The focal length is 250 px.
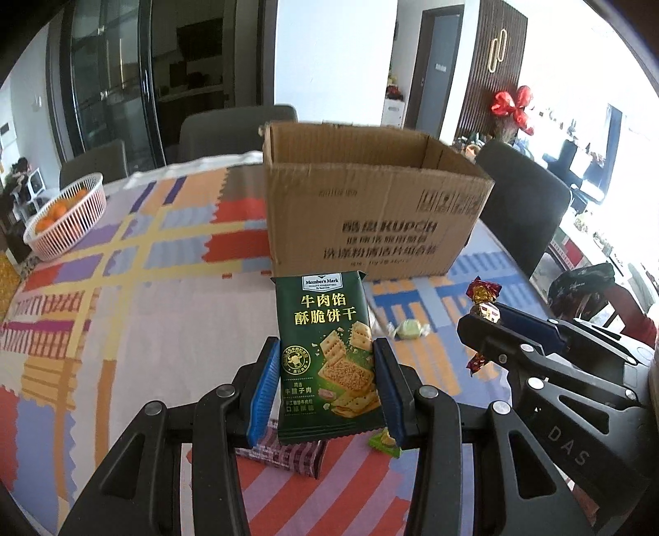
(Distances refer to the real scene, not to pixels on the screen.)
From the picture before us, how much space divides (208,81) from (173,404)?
11.746 feet

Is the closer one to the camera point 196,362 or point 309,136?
point 196,362

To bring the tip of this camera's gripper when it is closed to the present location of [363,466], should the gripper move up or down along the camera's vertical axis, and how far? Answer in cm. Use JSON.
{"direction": "down", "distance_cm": 12.3}

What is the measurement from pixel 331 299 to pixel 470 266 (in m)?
0.31

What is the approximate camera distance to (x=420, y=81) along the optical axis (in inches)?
96.72

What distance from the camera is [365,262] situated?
10.94 inches

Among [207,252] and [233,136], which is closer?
[207,252]

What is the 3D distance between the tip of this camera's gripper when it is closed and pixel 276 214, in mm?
128

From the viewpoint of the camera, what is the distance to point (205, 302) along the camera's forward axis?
27.2 centimetres

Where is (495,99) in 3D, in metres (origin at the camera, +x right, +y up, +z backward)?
(1.666, 1.782, -1.591)

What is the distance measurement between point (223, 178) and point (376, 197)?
1.334 feet

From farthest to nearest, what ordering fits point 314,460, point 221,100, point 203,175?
point 221,100 → point 203,175 → point 314,460

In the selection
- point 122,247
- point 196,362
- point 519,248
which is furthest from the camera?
point 519,248

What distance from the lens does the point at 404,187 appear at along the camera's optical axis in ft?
0.68

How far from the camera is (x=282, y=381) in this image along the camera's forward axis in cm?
10.9

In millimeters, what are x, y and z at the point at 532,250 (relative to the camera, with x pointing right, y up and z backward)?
(614, 89, -567)

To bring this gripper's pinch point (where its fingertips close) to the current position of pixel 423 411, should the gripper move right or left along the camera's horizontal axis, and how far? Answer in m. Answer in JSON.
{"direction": "right", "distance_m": 0.032}

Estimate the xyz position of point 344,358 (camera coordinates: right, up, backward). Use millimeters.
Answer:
(8, -36, -113)

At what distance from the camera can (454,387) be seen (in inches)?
8.72

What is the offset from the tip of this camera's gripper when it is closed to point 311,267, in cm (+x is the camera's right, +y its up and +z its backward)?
(-1.6, 4.9, -13.8)

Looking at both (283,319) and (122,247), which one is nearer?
(283,319)

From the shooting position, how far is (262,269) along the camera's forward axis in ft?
1.02

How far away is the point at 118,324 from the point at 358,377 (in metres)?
0.30

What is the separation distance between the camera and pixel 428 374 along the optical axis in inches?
9.13

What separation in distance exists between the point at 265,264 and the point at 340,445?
229mm

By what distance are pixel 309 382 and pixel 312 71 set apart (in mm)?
1407

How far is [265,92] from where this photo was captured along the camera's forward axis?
3.320 ft
